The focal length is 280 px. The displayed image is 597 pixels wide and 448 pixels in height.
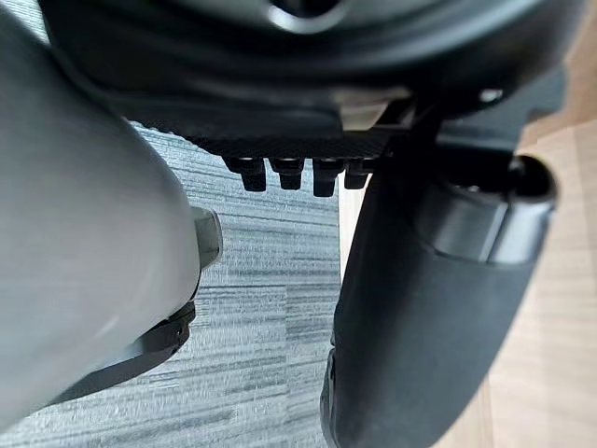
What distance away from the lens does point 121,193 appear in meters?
0.063

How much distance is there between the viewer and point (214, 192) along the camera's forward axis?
1.509ft

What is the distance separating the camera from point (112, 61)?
0.041 meters

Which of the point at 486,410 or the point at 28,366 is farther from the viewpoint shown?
the point at 486,410

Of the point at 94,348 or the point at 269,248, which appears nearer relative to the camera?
the point at 94,348

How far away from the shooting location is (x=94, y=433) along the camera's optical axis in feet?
1.149

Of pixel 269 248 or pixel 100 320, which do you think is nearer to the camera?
pixel 100 320

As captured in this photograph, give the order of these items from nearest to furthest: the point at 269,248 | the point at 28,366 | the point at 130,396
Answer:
the point at 28,366 → the point at 130,396 → the point at 269,248

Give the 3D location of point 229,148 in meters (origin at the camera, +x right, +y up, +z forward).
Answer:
(-0.020, 0.022, 0.069)

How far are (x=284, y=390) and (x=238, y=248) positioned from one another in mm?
254

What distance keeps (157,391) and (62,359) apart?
0.411 m

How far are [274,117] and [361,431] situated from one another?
0.071 metres

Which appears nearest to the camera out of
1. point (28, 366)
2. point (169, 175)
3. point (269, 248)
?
point (28, 366)

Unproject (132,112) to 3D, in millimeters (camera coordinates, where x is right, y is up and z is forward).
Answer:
(-32, 22, 50)

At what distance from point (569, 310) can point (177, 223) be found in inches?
25.96

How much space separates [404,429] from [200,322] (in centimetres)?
41.9

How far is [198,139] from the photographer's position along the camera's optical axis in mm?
63

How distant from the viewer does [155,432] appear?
1.255ft

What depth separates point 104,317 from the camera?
0.068 m

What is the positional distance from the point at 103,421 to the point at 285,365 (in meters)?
0.258

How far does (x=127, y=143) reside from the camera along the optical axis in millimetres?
65

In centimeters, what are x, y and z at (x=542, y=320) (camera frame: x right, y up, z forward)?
(43.8, -15.6, 52.6)

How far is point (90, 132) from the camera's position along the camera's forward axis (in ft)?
0.177
